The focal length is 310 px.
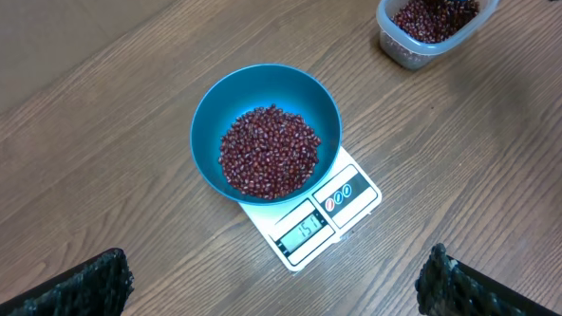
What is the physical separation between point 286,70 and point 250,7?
0.232 metres

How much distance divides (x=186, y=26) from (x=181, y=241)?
35.4 cm

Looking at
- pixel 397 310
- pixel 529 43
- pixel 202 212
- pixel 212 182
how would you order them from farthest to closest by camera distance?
pixel 529 43 > pixel 202 212 > pixel 397 310 > pixel 212 182

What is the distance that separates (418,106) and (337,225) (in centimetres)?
21.4

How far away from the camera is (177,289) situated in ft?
1.269

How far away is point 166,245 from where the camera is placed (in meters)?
0.405

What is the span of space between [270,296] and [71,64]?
48.2 centimetres

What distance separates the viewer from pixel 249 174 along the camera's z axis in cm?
37.0

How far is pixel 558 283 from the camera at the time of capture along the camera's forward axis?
0.366 metres

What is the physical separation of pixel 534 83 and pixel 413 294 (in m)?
0.357

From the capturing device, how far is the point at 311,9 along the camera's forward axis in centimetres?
51.6

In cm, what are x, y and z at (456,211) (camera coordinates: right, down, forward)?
(22.7, 6.9, 39.8)

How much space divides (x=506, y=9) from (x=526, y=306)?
0.596 metres

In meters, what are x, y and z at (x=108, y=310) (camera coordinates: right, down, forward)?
(-0.048, 0.042, 0.085)

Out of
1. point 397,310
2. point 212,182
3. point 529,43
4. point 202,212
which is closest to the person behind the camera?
point 212,182

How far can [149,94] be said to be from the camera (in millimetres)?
482

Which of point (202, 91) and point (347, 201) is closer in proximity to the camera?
point (347, 201)

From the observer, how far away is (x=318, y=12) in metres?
0.513

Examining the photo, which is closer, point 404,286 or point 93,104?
point 404,286

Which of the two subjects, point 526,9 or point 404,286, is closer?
point 404,286

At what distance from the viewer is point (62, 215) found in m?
0.427

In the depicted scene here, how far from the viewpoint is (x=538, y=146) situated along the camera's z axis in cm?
41.8

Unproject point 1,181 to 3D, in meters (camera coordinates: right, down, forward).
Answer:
(-0.412, 0.035, 0.449)
